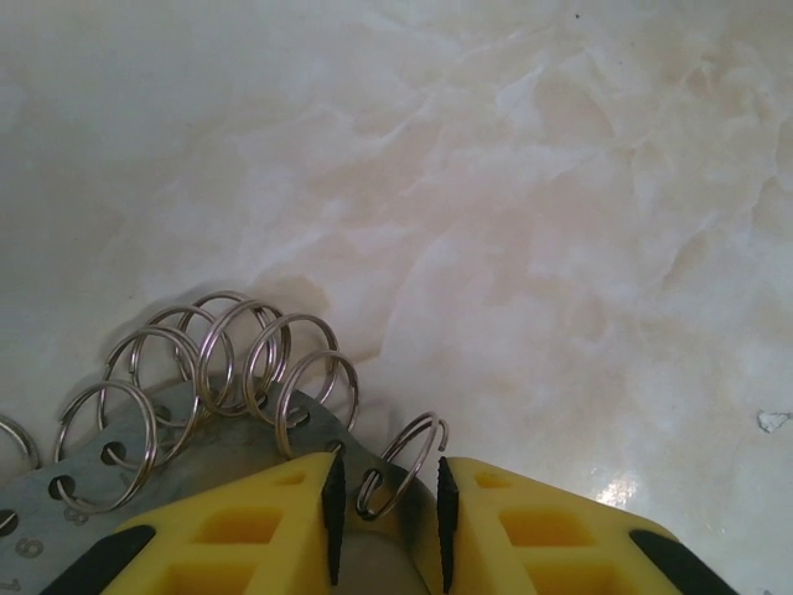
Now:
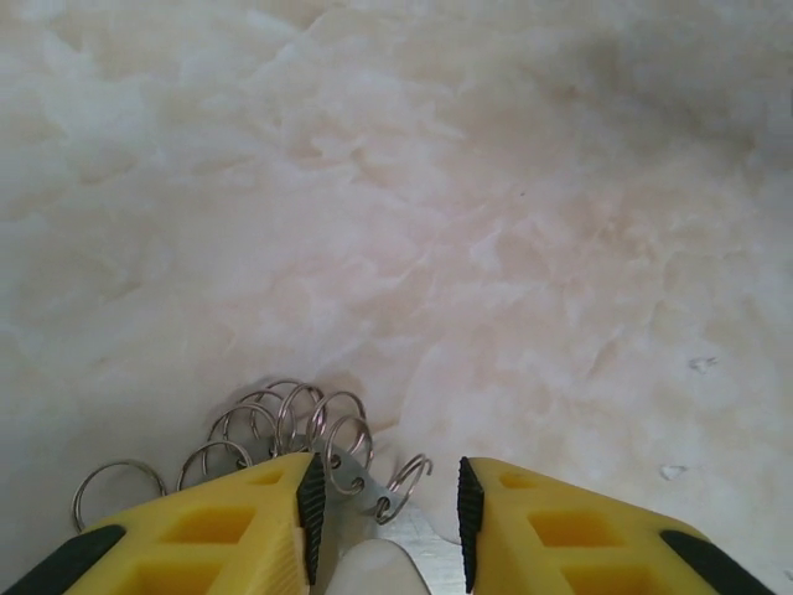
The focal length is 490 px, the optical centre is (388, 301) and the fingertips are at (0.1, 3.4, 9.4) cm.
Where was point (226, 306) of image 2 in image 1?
[112, 178]
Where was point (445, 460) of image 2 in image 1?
[451, 409]
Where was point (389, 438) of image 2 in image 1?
[368, 375]
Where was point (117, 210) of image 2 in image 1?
out of view
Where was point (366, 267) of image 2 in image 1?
[335, 119]
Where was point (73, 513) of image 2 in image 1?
out of view
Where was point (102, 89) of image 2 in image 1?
out of view
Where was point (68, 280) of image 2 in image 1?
out of view
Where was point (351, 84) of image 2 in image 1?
out of view
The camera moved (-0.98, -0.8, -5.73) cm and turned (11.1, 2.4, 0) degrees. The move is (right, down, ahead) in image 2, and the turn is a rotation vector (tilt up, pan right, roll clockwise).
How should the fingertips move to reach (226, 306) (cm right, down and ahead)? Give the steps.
In image 1: (112, 178)
Lens distortion: small
Without the rotation = (112, 178) rotated by (-11.1, -2.4, 0) degrees = (93, 274)
Disparity in x = 93 - 226 = -133 px
Pixels from centre = 93 - 388 = -295 px
Depth = (focal length * move right - pixels from centre * move ahead) / disparity = (490 * (-0.98) - (-295) * (-5.73)) / (-133) = (-480.2 - 1690.35) / (-133) = -2170.55 / (-133) = 16.3 cm
Right of the camera = (x - centre x) * depth / focal length = (226 - 388) * 16.3 / 490 = -5.4 cm
Down from the camera = (y - centre y) * depth / focal length = (306 - 301) * 16.3 / 490 = 0.2 cm
From the fingertips = (right, down, depth) - fingertips = (-5.4, 0.2, 16.3) - (0.1, 3.4, 9.4) = (-5.5, -3.2, 6.9) cm
Would closing now pinch that exact spot? no
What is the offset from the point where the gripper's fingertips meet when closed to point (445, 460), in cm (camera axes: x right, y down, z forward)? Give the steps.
In image 1: (451, 409)
Lens distortion: small
Without the rotation = (451, 409) rotated by (-11.1, -2.4, 0) degrees = (434, 514)
Disparity in y = 514 - 460 = 54 px
Pixels from centre = 514 - 301 = 213 px
Depth = (focal length * move down - pixels from centre * move ahead) / disparity = (490 * (-0.8) - 213 * (-5.73)) / 54 = (-392 - (-1220.49)) / 54 = 828.49 / 54 = 15.3 cm
Right of the camera = (x - centre x) * depth / focal length = (445 - 388) * 15.3 / 490 = 1.8 cm
Down from the camera = (y - centre y) * depth / focal length = (460 - 301) * 15.3 / 490 = 5.0 cm
From the fingertips = (right, down, depth) - fingertips = (1.8, 5.0, 15.3) - (0.1, 3.4, 9.4) = (1.7, 1.6, 5.9) cm
Would closing now pinch that exact spot? no
